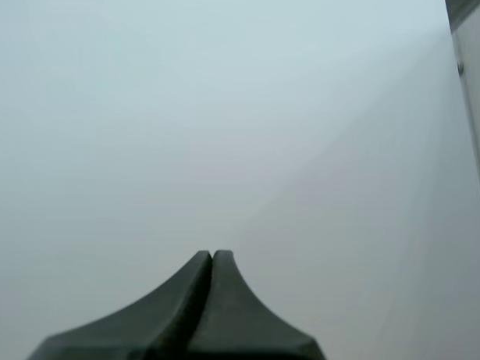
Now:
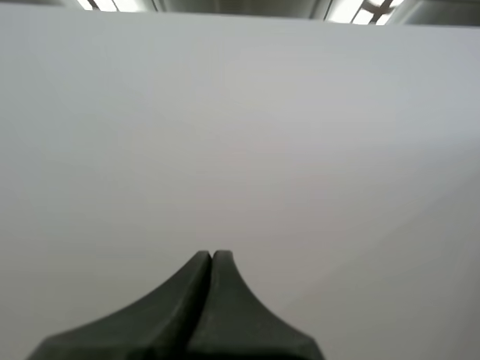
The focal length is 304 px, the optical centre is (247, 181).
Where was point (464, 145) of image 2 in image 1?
[407, 35]
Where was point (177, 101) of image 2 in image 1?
[152, 30]
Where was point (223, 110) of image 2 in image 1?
[193, 31]
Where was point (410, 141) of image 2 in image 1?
[361, 37]
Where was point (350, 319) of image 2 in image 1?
[334, 191]
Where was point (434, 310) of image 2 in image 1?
[408, 174]
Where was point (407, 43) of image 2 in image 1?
out of view
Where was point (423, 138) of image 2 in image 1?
[371, 33]
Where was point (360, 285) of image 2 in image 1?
[338, 160]
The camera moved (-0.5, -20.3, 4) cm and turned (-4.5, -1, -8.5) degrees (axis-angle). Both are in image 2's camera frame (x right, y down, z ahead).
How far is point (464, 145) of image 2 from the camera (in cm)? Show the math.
In image 1: (407, 35)
Lens distortion: small
With the camera's turn undone = (407, 35) rotated by (4.5, 1, 8.5) degrees = (443, 30)
Shift in y = 30 - 145 = -115 px
Pixels from centre = 30 - 181 = -151 px
Depth = (focal length * move down - pixels from centre * move ahead) / shift = (304 * (-20.3) - (-151) * 4) / (-115) = (-6171.2 - (-604)) / (-115) = -5567.2 / (-115) = 48.4 cm
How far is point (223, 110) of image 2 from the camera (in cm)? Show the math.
In image 1: (193, 31)
Lens distortion: small
With the camera's turn undone = (193, 31) rotated by (4.5, 1, 8.5) degrees = (222, -6)
Shift in y = -6 - 110 = -116 px
Pixels from centre = -6 - 181 = -187 px
Depth = (focal length * move down - pixels from centre * move ahead) / shift = (304 * (-20.3) - (-187) * 4) / (-116) = (-6171.2 - (-748)) / (-116) = -5423.2 / (-116) = 46.8 cm
